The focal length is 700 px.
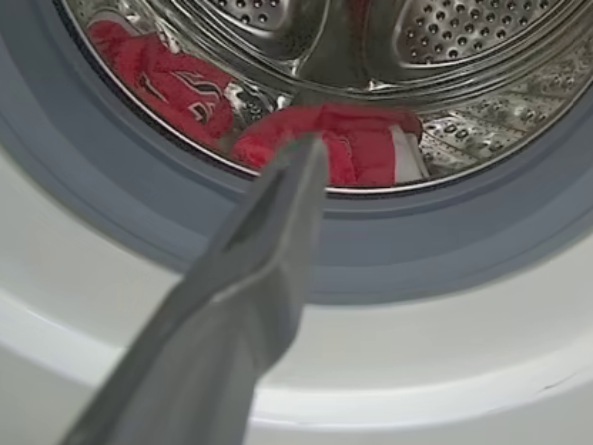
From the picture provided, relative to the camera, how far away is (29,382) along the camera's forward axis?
43.8cm

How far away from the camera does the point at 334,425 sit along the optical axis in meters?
0.43

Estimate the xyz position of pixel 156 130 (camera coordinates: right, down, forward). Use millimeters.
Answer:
(-81, -56, 447)

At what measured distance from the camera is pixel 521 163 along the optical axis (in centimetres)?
38.2

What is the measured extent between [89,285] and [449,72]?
1.597 feet

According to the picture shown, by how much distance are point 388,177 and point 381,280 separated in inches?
6.41

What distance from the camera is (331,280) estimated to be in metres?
0.38

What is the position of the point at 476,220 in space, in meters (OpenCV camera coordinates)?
(0.097, 0.000, 0.377)

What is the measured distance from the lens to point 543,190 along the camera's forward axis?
1.153 ft

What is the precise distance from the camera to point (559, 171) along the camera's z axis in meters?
0.35

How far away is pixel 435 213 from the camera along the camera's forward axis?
40.2 centimetres

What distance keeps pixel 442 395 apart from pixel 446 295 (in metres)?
0.07

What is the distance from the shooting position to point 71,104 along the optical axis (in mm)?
383

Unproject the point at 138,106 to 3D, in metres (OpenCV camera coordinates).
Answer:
(-0.091, -0.070, 0.444)

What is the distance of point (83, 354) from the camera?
0.43 meters
